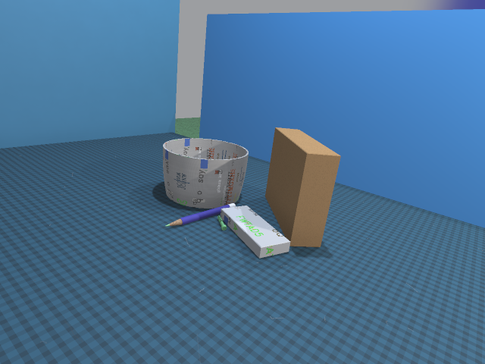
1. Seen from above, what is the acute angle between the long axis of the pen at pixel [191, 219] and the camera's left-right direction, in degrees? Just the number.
44
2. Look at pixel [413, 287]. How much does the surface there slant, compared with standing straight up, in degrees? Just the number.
90
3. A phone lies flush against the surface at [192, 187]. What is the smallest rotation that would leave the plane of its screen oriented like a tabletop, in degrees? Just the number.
84
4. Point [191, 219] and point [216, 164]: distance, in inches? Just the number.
3.6
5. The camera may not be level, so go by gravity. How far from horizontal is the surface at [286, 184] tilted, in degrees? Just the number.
90
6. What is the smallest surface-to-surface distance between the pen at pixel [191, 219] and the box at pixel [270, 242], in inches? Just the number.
0.3
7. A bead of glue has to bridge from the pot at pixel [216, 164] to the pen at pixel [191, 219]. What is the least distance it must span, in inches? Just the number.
0.3
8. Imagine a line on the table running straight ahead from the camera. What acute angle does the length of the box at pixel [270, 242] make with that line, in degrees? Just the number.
31
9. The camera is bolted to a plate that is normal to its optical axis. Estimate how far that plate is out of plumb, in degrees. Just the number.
19
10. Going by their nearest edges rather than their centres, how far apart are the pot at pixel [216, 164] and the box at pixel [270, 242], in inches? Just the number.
1.2
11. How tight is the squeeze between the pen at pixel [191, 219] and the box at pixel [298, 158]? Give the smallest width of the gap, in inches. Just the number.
2.5
